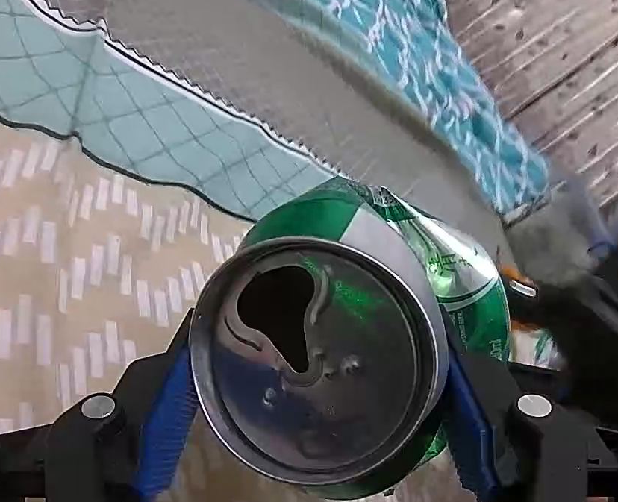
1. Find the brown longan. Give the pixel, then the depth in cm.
not in view
2. What's the distance from my viewpoint to point (170, 412)? I need it in cm. A rough figure will do. Digits only.
9
3. Point (142, 277) and the dented green drink can at pixel (449, 282): which one is nearer to the camera?
dented green drink can at pixel (449, 282)
4. depth check: point (375, 108) vs point (104, 165), which is farther
point (375, 108)
